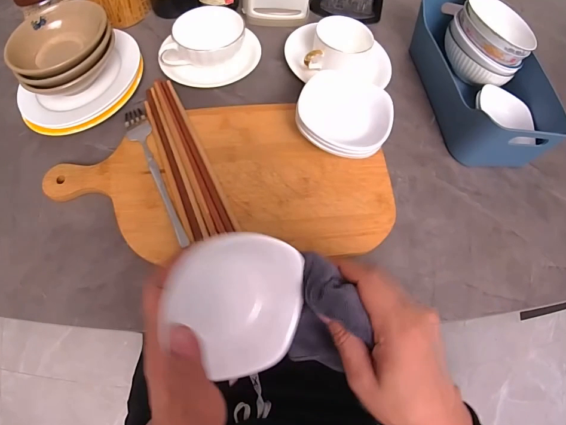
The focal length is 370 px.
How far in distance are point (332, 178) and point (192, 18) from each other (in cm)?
26.4

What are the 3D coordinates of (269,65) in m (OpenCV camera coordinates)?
(-0.014, -0.191, 0.455)

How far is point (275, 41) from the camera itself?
47.1 cm

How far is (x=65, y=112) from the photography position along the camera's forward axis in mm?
391

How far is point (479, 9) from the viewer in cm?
38.1

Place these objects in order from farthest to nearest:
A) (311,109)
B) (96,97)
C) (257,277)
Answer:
(96,97) > (311,109) > (257,277)

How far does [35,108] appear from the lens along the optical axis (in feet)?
1.259

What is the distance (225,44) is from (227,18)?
0.043 meters

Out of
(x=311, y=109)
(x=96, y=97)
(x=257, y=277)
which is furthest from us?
(x=96, y=97)

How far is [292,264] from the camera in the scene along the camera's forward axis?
0.803ft

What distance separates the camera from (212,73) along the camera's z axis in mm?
431

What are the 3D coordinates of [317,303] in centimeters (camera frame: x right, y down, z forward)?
(2.3, 5.8, 23.3)

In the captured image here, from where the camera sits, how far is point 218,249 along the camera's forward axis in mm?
208

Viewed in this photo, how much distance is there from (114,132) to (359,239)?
307mm

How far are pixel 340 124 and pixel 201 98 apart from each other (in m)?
0.174

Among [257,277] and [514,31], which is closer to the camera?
[257,277]

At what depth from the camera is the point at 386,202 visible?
38.7cm

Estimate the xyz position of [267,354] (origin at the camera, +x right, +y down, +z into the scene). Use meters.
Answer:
(-0.009, 0.098, 0.241)

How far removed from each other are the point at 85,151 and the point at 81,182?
0.173ft

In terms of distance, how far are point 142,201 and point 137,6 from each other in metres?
0.331

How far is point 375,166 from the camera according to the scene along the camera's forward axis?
0.402 m

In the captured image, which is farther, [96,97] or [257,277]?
[96,97]
